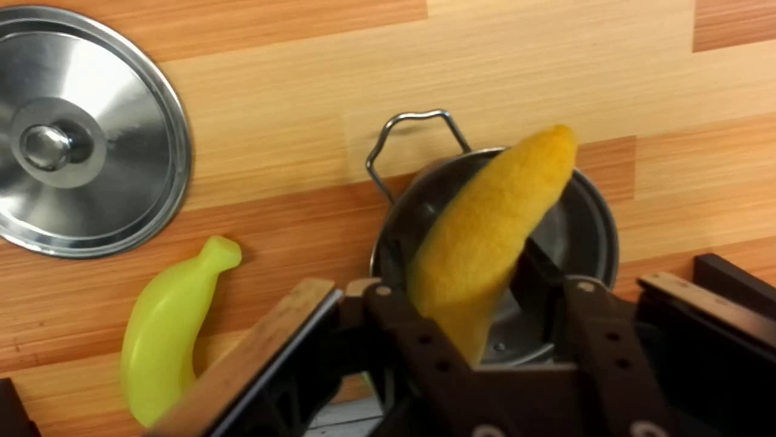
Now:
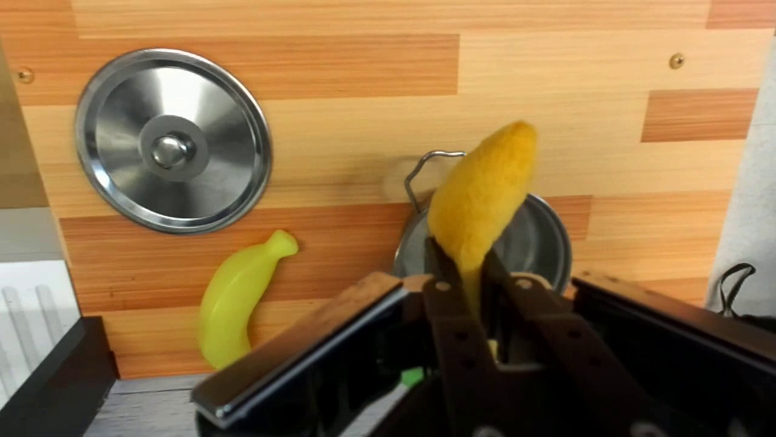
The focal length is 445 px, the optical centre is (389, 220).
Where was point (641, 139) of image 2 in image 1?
[694, 48]
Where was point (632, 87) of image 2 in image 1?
out of view
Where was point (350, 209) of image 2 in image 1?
[308, 197]
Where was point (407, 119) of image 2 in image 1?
[364, 63]
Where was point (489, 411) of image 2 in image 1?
on the gripper
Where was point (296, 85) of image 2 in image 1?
[206, 35]
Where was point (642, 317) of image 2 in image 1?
on the gripper
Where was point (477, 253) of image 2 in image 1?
moved
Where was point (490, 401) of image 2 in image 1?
on the gripper
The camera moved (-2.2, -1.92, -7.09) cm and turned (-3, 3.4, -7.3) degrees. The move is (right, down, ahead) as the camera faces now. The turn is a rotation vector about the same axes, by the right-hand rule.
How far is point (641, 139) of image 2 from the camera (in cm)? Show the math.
Match in image 1: (694, 48)
Lens distortion: small
Without the rotation = (694, 48) rotated by (3, -3.4, 7.3) degrees = (682, 66)
Disparity in y = 66 − 139 = -73 px
Pixels from centre = 66 − 220 = -154 px
Depth = (focal length × move down − pixels from centre × move ahead) ÷ disparity = (445 × (-1.92) − (-154) × (-7.09)) ÷ (-73) = (-854.4 − 1091.86) ÷ (-73) = -1946.26 ÷ (-73) = 26.7 cm
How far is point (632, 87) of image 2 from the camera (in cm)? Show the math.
Match in image 1: out of view, so can't triangulate
Depth ≈ 25.4 cm
